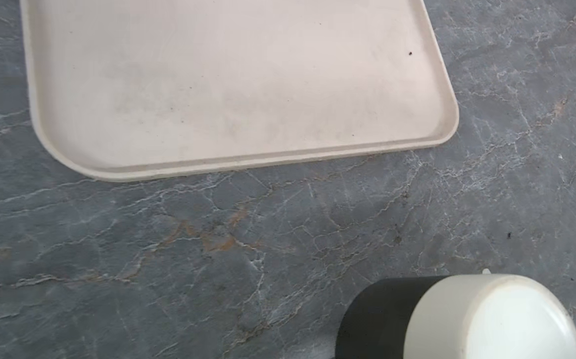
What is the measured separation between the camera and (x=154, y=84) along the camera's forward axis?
22.4 centimetres

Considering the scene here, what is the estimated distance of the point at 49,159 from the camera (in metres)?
0.20

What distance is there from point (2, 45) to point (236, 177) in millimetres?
131

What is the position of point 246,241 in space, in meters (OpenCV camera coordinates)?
(-0.022, 0.035, 0.205)

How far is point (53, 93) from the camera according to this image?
20.9cm

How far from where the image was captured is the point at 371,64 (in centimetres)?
26.6

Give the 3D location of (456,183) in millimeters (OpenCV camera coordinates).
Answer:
(138, 3, 250)

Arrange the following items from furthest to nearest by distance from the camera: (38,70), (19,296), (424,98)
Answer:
1. (424,98)
2. (38,70)
3. (19,296)

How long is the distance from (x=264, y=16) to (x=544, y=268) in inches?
11.58

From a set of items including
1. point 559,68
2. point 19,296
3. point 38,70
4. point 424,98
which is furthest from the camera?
point 559,68

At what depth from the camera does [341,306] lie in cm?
20.0

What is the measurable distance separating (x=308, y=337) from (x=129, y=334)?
0.09 meters

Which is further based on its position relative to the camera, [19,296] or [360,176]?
[360,176]

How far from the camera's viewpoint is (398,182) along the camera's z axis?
0.24 m

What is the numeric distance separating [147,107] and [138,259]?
0.268 feet

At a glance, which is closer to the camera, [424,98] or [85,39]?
[85,39]

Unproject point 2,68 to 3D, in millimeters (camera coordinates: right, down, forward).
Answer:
(-141, -51, 214)

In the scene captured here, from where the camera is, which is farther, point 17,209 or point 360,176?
point 360,176

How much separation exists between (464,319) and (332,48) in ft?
0.70

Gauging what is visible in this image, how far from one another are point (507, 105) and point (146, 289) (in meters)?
0.33

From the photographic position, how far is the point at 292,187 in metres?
0.22

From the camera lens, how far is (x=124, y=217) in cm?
19.8

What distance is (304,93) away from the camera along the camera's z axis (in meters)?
0.24
